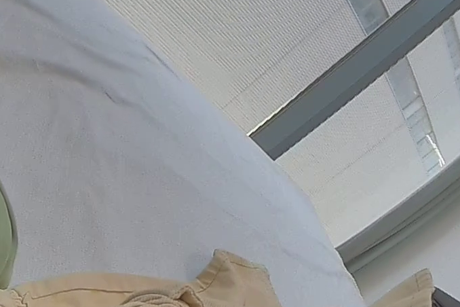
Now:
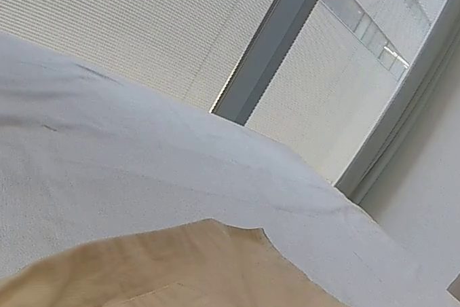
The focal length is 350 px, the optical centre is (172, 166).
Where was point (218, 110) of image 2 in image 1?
[256, 136]
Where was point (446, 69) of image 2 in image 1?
out of view
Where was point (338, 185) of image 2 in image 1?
[340, 249]
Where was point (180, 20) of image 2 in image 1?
[252, 39]
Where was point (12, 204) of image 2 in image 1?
[62, 159]
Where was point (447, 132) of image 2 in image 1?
[457, 237]
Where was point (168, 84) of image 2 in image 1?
[217, 95]
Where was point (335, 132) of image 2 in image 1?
[353, 198]
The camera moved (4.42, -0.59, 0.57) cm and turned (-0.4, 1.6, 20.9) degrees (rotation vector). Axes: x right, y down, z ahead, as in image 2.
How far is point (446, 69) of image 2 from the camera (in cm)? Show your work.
In image 1: out of view, so can't triangulate
Depth ≈ 165.4 cm
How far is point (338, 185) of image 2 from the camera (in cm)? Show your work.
In image 1: (340, 249)
Lens distortion: too large to triangulate
Depth ≈ 192.4 cm
